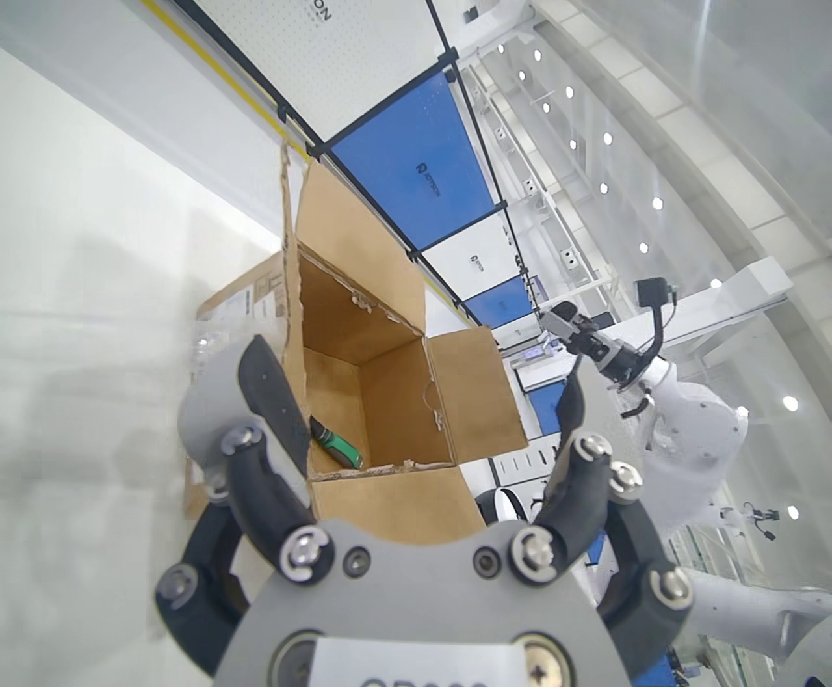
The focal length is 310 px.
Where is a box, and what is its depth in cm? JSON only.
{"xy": [336, 304], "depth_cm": 42.0}
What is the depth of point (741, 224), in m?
3.970
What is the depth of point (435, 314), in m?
3.411
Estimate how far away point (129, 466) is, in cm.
25.6
